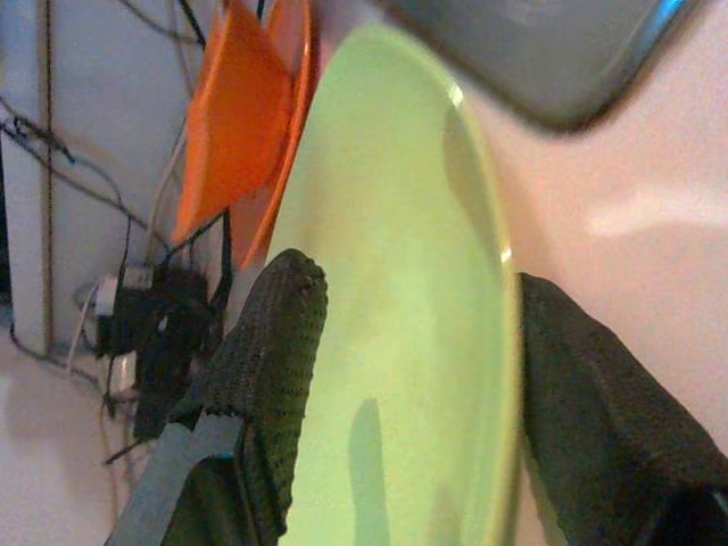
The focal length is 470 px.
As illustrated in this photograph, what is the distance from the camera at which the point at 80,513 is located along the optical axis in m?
0.584

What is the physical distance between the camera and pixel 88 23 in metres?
0.442

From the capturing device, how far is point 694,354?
0.258 ft

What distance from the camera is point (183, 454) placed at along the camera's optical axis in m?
0.061

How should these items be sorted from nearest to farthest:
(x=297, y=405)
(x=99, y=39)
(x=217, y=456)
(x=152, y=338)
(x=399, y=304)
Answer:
(x=217, y=456), (x=297, y=405), (x=399, y=304), (x=99, y=39), (x=152, y=338)

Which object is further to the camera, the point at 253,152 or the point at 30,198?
the point at 30,198

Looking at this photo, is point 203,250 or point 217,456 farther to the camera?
point 203,250

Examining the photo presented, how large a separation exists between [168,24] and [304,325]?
489 millimetres

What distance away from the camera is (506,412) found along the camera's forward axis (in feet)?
0.248

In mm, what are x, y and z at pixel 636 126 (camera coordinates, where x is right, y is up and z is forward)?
(55, 32, 94)

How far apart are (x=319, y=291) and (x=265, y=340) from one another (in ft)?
0.104

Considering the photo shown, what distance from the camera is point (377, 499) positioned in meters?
0.153

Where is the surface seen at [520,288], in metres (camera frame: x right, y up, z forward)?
(0.031, -0.002, 0.093)

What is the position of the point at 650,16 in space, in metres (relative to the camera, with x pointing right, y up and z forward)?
(0.058, 0.054, 0.093)

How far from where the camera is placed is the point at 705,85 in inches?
3.34

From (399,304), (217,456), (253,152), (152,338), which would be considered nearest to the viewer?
(217,456)

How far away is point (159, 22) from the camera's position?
17.85 inches

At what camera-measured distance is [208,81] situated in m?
0.252

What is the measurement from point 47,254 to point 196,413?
67.0cm

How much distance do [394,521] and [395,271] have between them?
8.0 cm

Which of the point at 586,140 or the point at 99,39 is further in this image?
the point at 99,39

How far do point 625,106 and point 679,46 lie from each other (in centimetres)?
1.3
